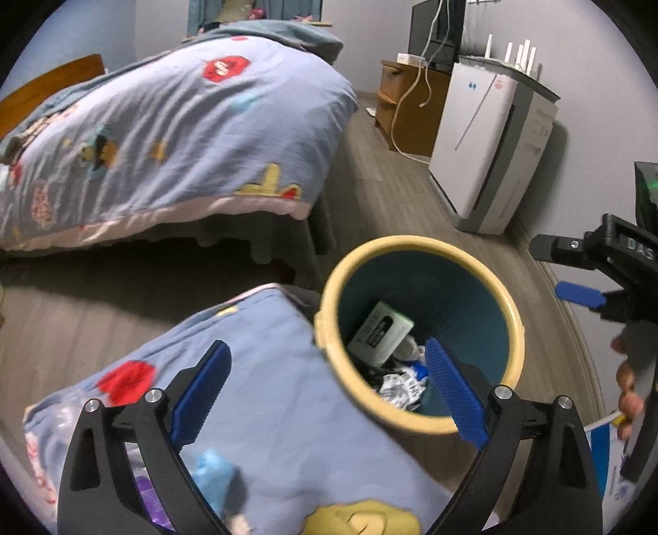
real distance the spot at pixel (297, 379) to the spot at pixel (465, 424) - 7.6 inches
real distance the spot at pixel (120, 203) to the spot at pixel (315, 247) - 16.4 inches
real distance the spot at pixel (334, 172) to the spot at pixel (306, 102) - 30.4 inches
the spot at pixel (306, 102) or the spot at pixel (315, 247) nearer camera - the spot at pixel (306, 102)
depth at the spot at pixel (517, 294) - 24.9 inches
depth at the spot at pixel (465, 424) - 2.6 inches
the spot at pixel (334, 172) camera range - 39.2 inches
